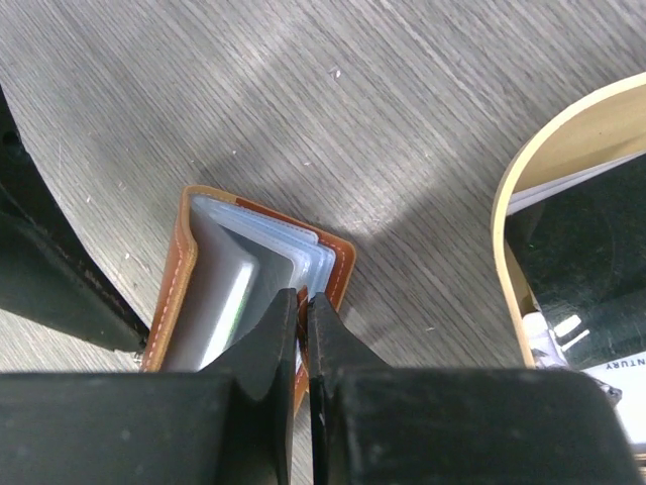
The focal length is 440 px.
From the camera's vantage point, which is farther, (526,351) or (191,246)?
(191,246)

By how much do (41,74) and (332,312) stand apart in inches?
7.61

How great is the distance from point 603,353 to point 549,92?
84 mm

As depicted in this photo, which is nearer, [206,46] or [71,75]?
[206,46]

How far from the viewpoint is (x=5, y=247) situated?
128mm

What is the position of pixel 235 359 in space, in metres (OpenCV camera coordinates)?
(-0.017, 0.023, 0.086)

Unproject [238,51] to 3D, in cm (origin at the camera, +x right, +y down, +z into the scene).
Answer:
(-3.4, -7.6, 17.4)

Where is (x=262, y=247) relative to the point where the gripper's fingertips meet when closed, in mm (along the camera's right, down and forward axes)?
(-14, -18, 7)

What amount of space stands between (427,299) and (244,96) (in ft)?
0.354

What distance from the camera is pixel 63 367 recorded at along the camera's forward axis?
23.7cm

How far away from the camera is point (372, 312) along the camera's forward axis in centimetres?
17.5

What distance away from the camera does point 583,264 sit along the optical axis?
134 mm

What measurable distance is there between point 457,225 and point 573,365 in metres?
0.058

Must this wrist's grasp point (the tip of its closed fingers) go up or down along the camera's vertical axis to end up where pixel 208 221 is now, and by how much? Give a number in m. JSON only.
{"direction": "up", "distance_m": 0.027}

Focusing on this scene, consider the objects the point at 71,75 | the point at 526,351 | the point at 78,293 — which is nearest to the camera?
the point at 526,351

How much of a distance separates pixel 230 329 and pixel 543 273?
10.6 cm

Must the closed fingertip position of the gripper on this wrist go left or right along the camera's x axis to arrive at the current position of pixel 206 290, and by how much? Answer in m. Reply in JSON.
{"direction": "left", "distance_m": 0.034}

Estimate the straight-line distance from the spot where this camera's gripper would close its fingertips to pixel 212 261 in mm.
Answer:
35

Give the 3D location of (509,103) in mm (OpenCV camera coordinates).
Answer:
(62, -46, 147)

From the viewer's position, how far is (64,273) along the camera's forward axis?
0.133m

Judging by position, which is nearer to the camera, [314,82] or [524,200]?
[524,200]

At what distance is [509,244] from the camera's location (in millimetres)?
139

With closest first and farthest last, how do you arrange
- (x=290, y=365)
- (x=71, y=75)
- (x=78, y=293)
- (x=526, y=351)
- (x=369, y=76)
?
(x=290, y=365) < (x=526, y=351) < (x=78, y=293) < (x=369, y=76) < (x=71, y=75)

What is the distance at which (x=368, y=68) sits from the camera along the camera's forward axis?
15.9 cm

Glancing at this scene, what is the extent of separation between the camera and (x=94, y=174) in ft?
0.680

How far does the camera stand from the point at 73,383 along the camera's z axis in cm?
3.3

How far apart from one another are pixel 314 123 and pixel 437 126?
0.046 m
